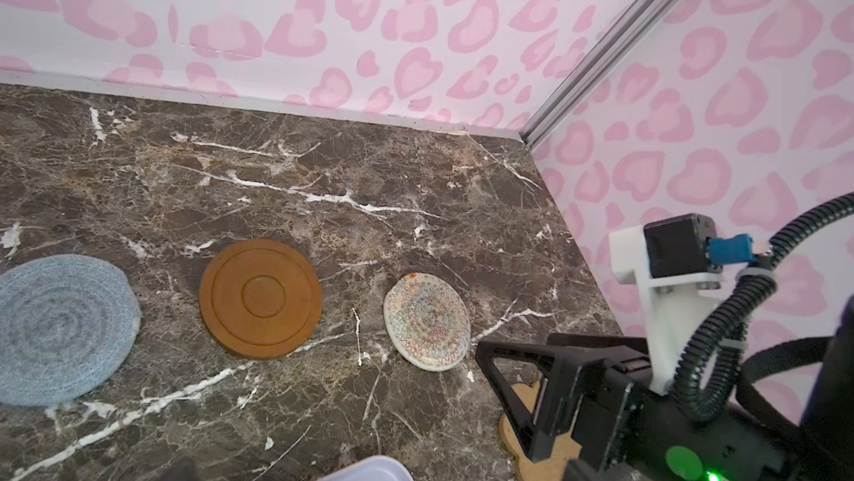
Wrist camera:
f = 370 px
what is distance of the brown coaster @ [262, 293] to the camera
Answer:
Around 346 millimeters
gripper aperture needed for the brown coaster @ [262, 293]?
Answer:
Around 107 millimeters
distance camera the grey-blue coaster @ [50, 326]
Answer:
Around 273 millimeters
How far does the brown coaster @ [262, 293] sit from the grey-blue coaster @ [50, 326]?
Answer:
Around 152 millimeters
